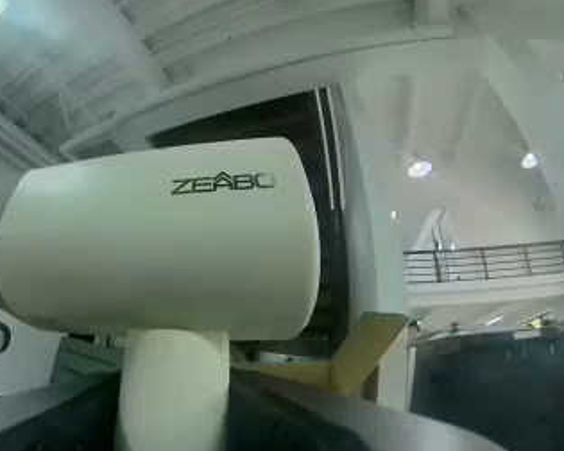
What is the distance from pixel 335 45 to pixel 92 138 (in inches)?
71.08

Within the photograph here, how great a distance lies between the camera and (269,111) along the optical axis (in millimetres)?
1872

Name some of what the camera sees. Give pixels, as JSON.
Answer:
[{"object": "cream-white hair dryer", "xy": [158, 258]}]

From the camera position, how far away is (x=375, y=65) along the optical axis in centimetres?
148.0

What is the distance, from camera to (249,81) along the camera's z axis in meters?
1.540

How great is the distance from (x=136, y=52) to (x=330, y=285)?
7.701ft

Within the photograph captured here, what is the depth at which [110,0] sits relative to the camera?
1116mm

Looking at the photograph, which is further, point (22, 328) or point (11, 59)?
point (22, 328)

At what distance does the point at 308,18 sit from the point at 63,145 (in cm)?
204.9

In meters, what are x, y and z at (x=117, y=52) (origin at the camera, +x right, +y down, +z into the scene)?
(-0.906, -1.096, 1.284)

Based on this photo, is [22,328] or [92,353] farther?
[22,328]

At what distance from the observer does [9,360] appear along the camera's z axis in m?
1.380

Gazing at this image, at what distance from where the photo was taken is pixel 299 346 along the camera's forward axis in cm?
174.8

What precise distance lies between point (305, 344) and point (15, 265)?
1882 mm

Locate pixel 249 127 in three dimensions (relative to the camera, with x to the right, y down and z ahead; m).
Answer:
(-0.203, -0.700, 1.913)

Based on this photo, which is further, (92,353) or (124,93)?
(124,93)

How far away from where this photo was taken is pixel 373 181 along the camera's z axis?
4.099 feet

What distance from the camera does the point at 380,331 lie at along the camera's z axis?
32.42 inches
